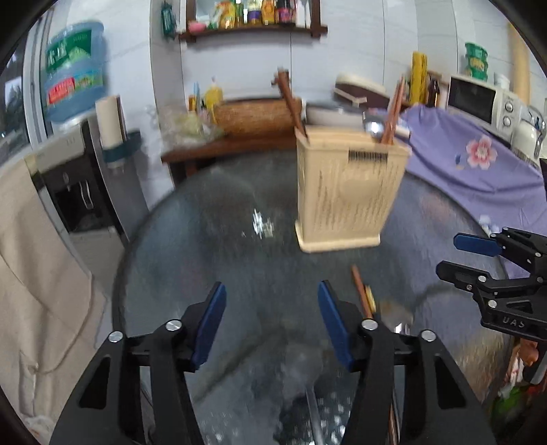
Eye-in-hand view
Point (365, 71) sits 897 mm from the camera.
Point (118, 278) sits 257 mm from the camera.
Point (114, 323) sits 199 mm from the camera.
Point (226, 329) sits 211 mm from the camera.
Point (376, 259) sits 282 mm from the camera.
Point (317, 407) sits 141 mm from the camera.
